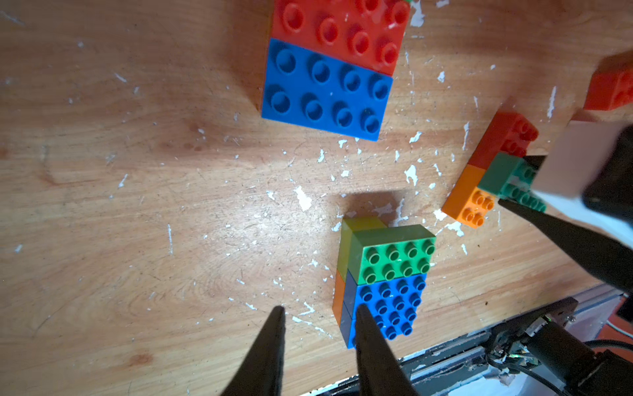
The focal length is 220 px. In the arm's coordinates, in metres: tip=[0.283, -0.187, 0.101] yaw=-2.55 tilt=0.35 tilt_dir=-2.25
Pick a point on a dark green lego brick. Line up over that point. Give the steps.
Dark green lego brick: pixel (390, 253)
Going straight down, the gripper lands at: (283, 222)
Offset right in the image ≈ 0.067 m
Offset up in the image ≈ -0.014 m
Image right, in the arm's axes = (cos(yaw), sin(yaw)) = (cos(-2.55), sin(-2.55)) = (-0.830, -0.558)
Image up, in the arm's axes = (-sin(yaw), cos(yaw)) = (0.558, -0.830)
Move = offset right × image right + offset up × image up = 0.067 × (-0.830, -0.558) + (-0.014) × (0.558, -0.830) = (-0.063, -0.026) m
Goal = tip + move = (0.283, -0.187) + (-0.063, -0.026) = (0.220, -0.213) m
Length of the move = √((-0.063)² + (-0.026)²) = 0.068 m
Already lined up (within 0.02 m)? 0.068 ≥ 0.02, so no
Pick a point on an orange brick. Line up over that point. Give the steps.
Orange brick: pixel (469, 204)
Going straight down, the gripper lands at: (283, 222)
Offset right in the image ≈ 0.164 m
Offset up in the image ≈ -0.001 m
Image right, in the arm's axes = (cos(yaw), sin(yaw)) = (cos(-2.55), sin(-2.55)) = (-0.830, -0.558)
Image up, in the arm's axes = (-sin(yaw), cos(yaw)) = (0.558, -0.830)
Move = offset right × image right + offset up × image up = 0.164 × (-0.830, -0.558) + (-0.001) × (0.558, -0.830) = (-0.137, -0.091) m
Goal = tip + move = (0.283, -0.187) + (-0.137, -0.091) = (0.146, -0.278) m
Length of the move = √((-0.137)² + (-0.091)²) = 0.164 m
Already lined up (within 0.02 m)? 0.164 ≥ 0.02, so no
